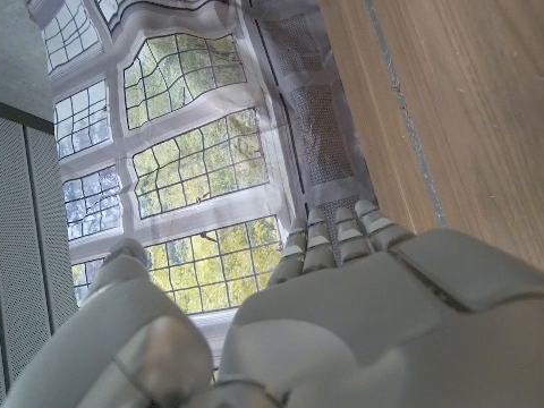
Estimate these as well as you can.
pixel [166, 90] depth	62.8 centimetres
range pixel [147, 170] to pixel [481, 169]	65.1 centimetres
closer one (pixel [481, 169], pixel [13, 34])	pixel [481, 169]
